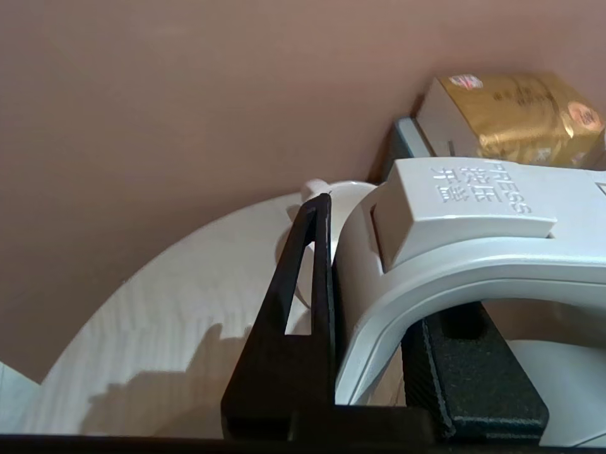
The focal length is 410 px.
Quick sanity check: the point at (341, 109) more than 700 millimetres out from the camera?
no
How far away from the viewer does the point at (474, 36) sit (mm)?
~372 millimetres
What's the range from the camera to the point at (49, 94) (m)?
~0.336 metres
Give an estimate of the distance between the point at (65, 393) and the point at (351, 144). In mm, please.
~351 millimetres
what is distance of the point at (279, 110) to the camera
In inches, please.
~15.6 inches
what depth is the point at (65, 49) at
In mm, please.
~311 millimetres
